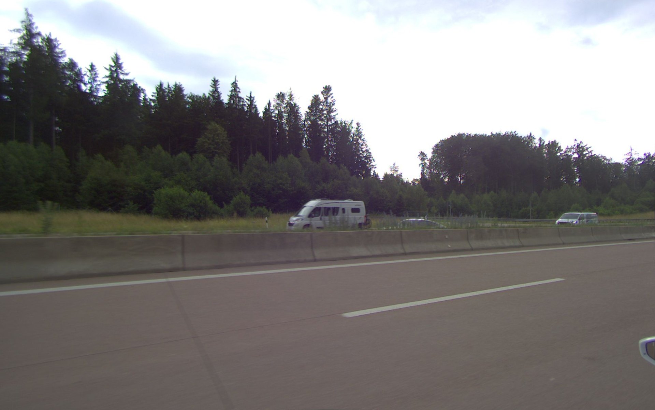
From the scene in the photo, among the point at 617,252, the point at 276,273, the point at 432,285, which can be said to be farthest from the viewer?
the point at 617,252

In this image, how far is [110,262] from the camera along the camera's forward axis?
723cm

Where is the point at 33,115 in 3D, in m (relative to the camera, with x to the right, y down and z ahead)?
(-48.45, -14.46, 54.95)

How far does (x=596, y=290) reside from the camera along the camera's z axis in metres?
6.43

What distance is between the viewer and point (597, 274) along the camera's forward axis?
8043 millimetres

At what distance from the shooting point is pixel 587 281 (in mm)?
7208

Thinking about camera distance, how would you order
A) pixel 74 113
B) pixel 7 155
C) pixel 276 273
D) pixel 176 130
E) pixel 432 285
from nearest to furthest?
1. pixel 432 285
2. pixel 276 273
3. pixel 7 155
4. pixel 74 113
5. pixel 176 130

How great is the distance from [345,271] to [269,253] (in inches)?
91.4

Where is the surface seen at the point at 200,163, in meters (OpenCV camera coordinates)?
(-22.95, -7.40, 59.50)

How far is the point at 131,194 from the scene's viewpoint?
47.5 meters

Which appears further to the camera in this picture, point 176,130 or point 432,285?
point 176,130

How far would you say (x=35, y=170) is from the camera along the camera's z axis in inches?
1799

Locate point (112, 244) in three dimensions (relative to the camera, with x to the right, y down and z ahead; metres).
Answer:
(-4.77, 0.78, 7.37)

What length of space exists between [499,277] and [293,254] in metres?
5.16

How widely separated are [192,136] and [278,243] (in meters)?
77.1

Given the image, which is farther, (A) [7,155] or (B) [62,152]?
(B) [62,152]

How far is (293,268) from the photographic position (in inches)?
316

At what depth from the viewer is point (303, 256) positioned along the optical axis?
31.3 feet

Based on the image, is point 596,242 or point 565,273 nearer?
point 565,273

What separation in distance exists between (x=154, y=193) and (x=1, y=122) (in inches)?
1386

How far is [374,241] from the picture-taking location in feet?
36.3

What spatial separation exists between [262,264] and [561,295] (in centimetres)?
638

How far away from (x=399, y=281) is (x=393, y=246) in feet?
14.6
